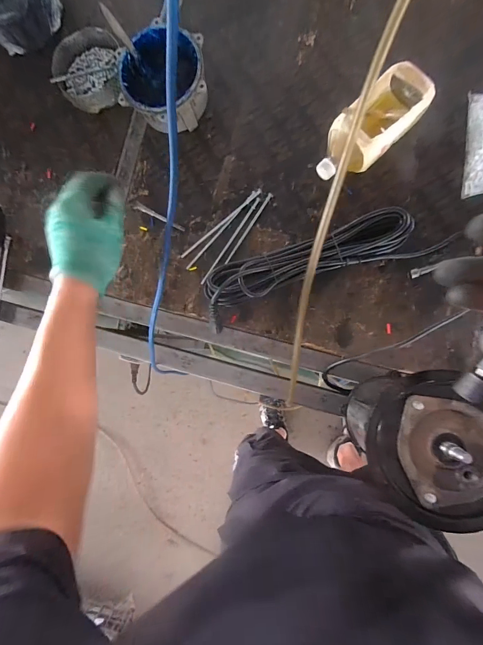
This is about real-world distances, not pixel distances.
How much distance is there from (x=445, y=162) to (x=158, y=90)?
553 millimetres

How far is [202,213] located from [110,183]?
0.783ft

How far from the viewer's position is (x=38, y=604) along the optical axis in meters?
0.22

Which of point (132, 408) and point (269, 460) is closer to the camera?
point (269, 460)

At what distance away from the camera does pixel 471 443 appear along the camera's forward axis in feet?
0.97

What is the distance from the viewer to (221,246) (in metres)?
0.60

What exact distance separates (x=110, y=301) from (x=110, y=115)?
370 millimetres

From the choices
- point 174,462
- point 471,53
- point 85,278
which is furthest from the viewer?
point 174,462

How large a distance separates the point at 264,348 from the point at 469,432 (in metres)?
0.33

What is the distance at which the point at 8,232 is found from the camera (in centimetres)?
62.6

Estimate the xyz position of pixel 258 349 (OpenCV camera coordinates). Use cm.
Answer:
(3.2, 4.9, 57.6)

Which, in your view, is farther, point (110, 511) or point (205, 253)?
point (110, 511)

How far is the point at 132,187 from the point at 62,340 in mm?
407

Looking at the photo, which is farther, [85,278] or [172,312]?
[172,312]

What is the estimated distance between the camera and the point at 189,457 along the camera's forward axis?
137.9 centimetres

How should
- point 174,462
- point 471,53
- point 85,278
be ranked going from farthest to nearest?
point 174,462 → point 471,53 → point 85,278

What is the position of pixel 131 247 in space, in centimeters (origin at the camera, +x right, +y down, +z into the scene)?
(-21.1, -14.4, 60.8)

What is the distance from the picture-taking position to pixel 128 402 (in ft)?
4.76

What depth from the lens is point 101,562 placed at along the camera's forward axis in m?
1.35

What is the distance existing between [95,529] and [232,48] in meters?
1.73

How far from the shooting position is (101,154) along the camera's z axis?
63.4cm

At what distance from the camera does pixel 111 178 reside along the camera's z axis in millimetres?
384

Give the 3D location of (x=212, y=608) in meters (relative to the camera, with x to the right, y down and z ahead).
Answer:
(-0.020, 0.197, 0.218)
